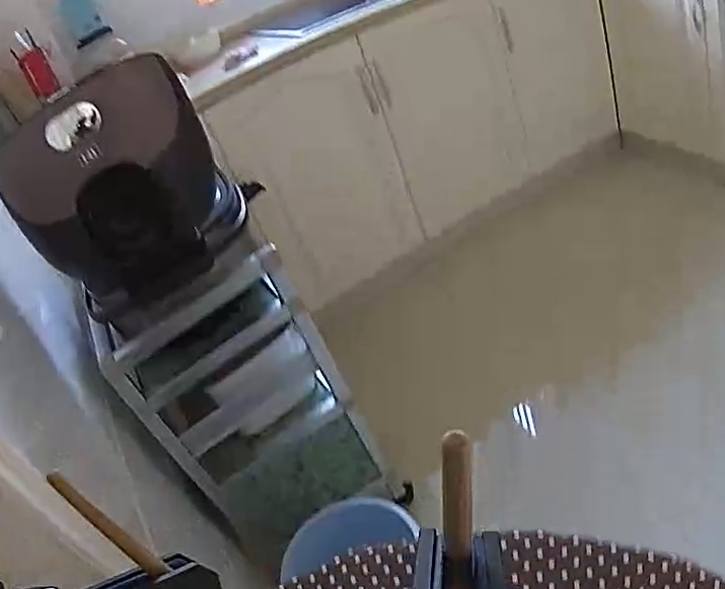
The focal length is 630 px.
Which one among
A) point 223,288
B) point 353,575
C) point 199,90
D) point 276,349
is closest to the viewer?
point 353,575

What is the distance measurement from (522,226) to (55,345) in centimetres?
144.5

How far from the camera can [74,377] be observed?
31.85 inches

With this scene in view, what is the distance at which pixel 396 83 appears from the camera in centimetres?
161.1

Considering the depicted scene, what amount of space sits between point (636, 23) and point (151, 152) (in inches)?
64.12

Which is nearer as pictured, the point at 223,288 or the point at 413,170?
the point at 223,288

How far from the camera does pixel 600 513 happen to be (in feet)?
3.56

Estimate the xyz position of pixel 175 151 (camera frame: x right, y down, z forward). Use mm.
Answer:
(-240, -186, 762)

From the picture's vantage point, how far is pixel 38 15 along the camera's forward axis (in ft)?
5.01

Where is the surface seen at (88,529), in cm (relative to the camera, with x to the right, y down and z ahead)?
(-23.3, 18.2, 45.5)

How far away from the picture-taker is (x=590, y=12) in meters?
1.79

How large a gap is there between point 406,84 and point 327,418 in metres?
0.97

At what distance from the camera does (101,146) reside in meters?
0.71

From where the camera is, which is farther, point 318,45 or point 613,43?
point 613,43

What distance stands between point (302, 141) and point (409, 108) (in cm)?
31.3

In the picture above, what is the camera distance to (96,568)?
1.411 ft

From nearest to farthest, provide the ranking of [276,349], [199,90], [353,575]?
[353,575]
[276,349]
[199,90]

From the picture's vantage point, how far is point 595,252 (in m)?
1.68

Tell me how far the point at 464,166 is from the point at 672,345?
81.8cm

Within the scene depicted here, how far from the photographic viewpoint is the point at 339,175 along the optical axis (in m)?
1.65

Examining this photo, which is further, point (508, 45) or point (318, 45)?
point (508, 45)

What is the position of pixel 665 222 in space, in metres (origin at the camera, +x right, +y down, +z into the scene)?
(0.876, -0.236, 1.678)

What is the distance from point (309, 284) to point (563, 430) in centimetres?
81.2
